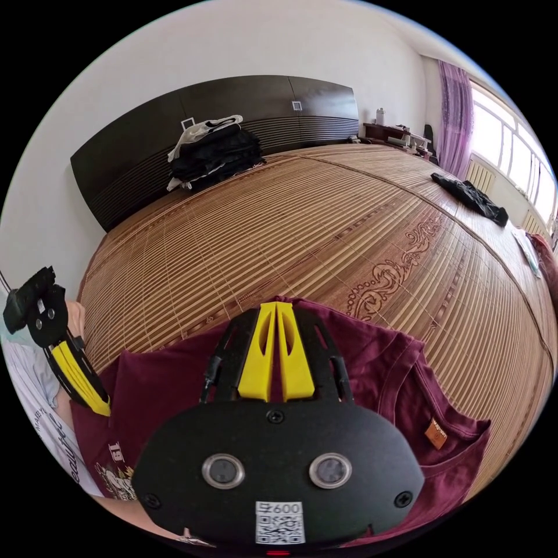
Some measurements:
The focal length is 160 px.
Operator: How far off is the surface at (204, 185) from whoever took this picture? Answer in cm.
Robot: 62.1
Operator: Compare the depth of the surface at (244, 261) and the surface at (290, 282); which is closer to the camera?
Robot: surface at (290, 282)
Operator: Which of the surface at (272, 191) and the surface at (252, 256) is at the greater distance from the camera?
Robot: surface at (272, 191)
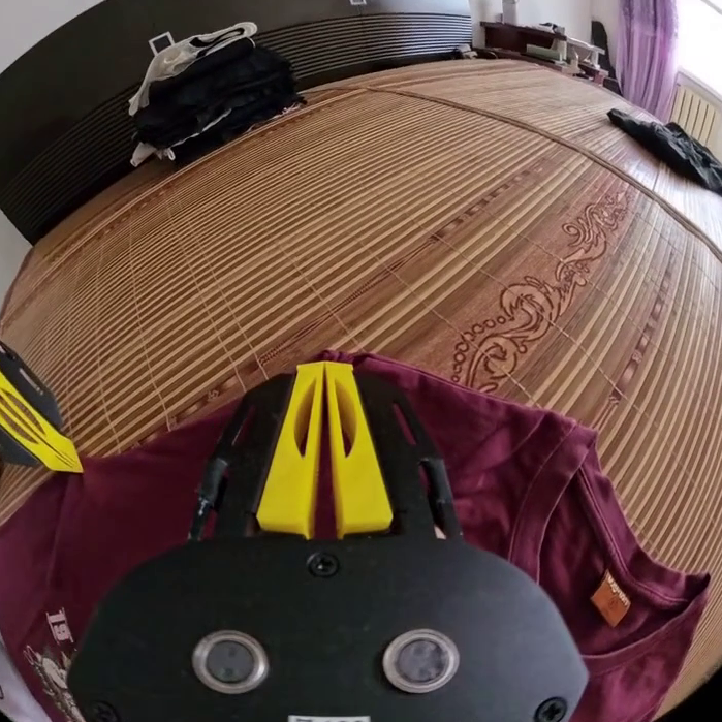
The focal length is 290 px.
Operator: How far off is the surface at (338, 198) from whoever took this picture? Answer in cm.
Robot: 35.1
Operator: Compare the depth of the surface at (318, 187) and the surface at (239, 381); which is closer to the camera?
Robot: surface at (239, 381)
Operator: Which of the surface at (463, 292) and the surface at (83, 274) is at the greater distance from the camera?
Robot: surface at (83, 274)
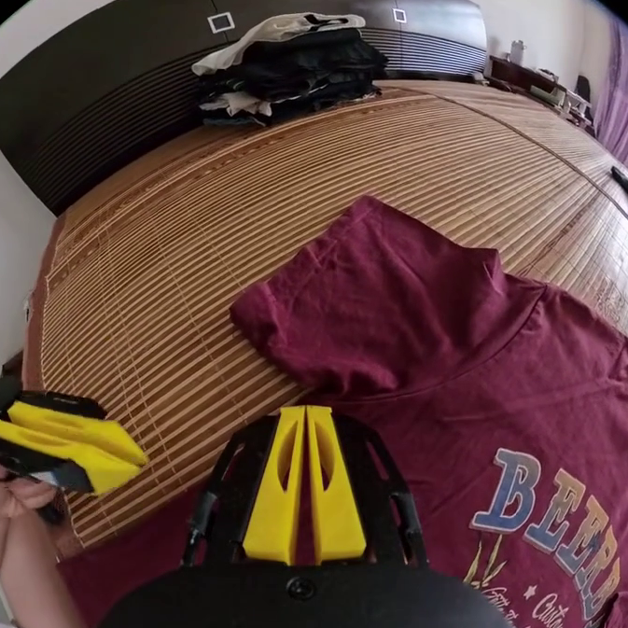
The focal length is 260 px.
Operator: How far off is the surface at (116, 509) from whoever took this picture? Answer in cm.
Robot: 18.1
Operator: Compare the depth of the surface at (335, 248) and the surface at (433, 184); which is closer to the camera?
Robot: surface at (335, 248)
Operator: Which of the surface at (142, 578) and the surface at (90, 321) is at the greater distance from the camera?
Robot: surface at (90, 321)
